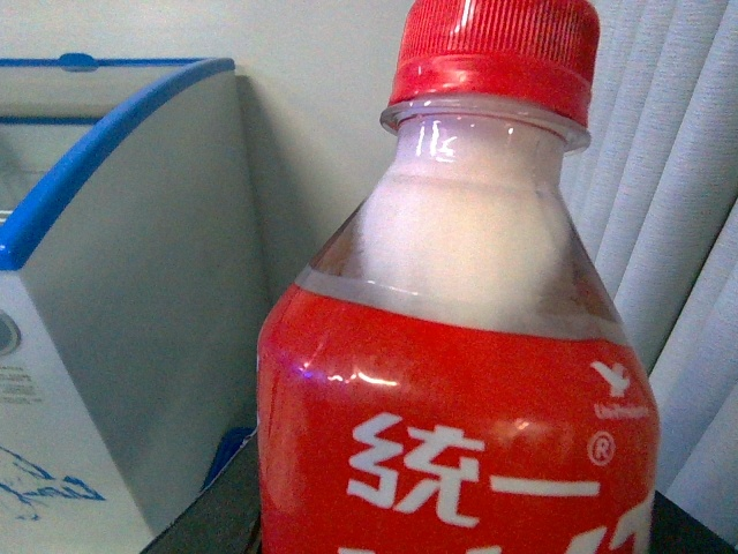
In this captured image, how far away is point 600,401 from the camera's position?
0.06 m

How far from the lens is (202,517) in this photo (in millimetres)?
64

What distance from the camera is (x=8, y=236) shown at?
12.95 inches

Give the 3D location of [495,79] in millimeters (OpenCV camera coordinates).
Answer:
(17, -28, 62)

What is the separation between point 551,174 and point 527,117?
0.01 meters

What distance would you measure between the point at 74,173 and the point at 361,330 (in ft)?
1.35

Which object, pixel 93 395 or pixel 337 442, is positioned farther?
pixel 93 395

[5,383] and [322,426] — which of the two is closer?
[322,426]

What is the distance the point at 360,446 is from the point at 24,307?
1.274 feet

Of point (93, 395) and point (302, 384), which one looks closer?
point (302, 384)

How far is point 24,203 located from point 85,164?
6.2 centimetres

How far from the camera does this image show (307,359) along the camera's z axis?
65mm

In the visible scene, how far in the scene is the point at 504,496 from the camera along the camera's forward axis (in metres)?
0.06

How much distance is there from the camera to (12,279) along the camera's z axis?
33.4cm

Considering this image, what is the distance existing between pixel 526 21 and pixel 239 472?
7.7cm

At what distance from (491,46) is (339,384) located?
0.05 meters

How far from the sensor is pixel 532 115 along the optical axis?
6.5 centimetres

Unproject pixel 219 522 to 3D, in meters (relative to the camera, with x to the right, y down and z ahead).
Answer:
(-0.021, 0.033, 0.063)

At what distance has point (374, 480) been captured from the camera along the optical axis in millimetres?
61

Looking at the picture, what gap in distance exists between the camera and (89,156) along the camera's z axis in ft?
1.30

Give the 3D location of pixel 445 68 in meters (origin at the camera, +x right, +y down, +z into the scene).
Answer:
(0.011, -0.030, 0.064)
